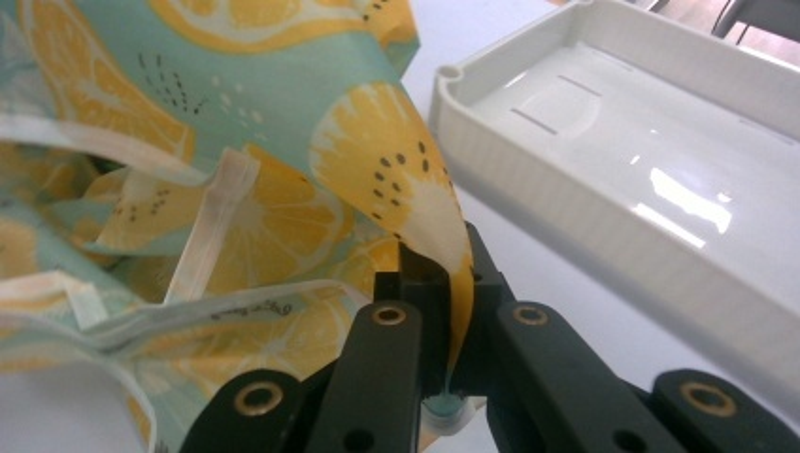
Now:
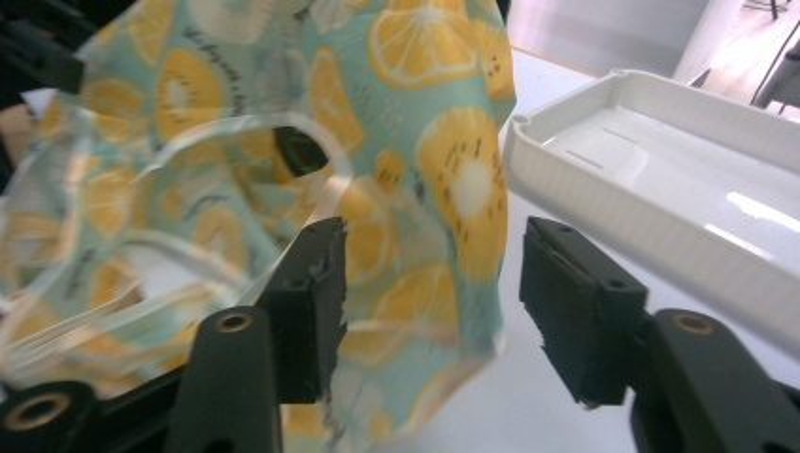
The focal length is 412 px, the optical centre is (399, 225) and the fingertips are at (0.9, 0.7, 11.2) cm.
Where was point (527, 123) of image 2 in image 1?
[458, 78]
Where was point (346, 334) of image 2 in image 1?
out of view
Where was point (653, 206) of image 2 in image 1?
[616, 206]
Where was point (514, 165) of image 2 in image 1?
[441, 137]
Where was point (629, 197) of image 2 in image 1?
[586, 191]
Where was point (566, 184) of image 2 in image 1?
[506, 165]
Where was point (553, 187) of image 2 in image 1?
[490, 167]
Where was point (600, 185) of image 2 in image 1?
[550, 173]
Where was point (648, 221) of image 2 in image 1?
[605, 224]
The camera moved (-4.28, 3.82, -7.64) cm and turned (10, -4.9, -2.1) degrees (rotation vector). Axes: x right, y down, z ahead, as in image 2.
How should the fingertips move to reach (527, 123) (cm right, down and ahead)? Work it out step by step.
Match in image 1: (458, 78)
Lens distortion: small
With the camera's turn undone = (458, 78) rotated by (-10, 4.9, 2.1) degrees = (495, 156)
Parallax in y = 156 - 123 = 33 px
Pixels from centre = 156 - 225 = -69 px
Depth = (focal length * move down - pixels from centre * move ahead) / parallax = (412 * 3.82 - (-69) * (-7.64)) / 33 = (1573.84 - 527.16) / 33 = 1046.68 / 33 = 31.7 cm
Right of the camera: about 10.0 cm
Down from the camera: about -8.0 cm
From the fingertips = (right, down, depth) - fingertips = (10.0, -8.0, 31.7) - (0.9, 0.7, 11.2) = (9.1, -8.7, 20.5) cm
Between the fingers? no
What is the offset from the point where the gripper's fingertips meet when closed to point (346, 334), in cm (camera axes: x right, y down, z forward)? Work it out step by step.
Match in image 1: out of view, so can't triangulate
Depth: about 15.9 cm
Right of the camera = (x - centre x) * depth / focal length = (346 - 399) * 15.9 / 412 = -2.0 cm
Down from the camera = (y - centre y) * depth / focal length = (334 - 225) * 15.9 / 412 = 4.2 cm
From the fingertips = (right, down, depth) - fingertips = (-2.0, 4.2, 15.9) - (0.9, 0.7, 11.2) = (-2.9, 3.5, 4.7) cm
Between the fingers? no
